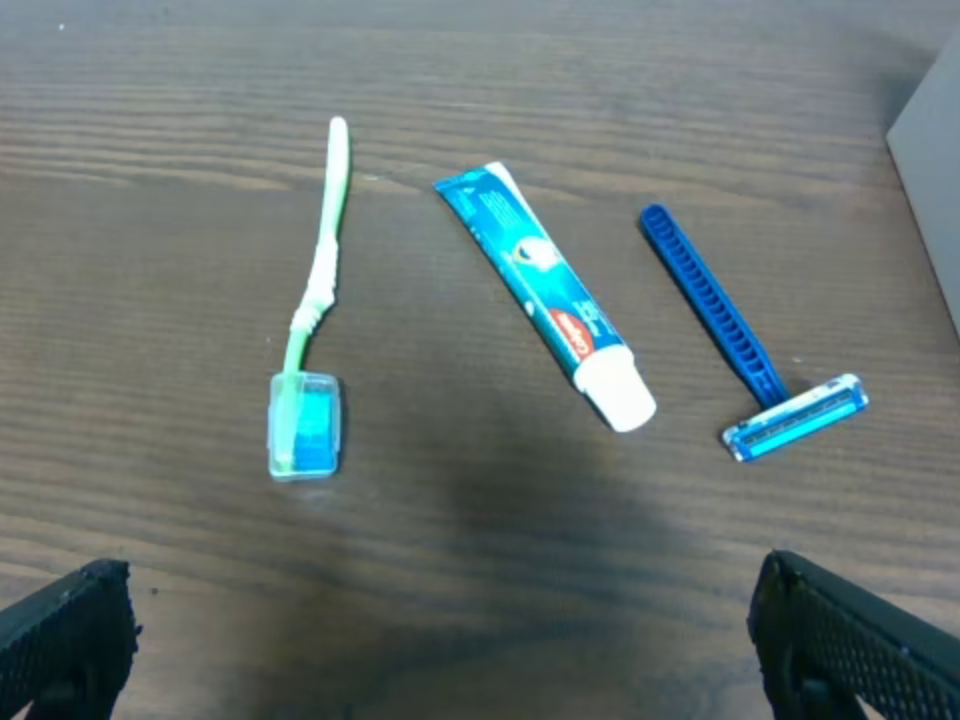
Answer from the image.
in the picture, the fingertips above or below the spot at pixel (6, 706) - Above.
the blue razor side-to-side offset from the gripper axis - Right: 12.4 cm.
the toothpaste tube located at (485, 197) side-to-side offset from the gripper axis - Right: 2.4 cm.
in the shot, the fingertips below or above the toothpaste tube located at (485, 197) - Below.
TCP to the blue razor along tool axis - 11.4 cm.
